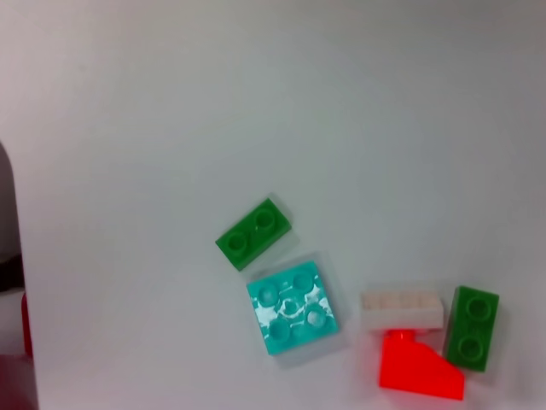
sensor-to-red block at (420, 370) distance: 20.2 cm
camera range to the spot at pixel (385, 175): 23.6 cm
depth at the spot at pixel (84, 249): 24.5 cm
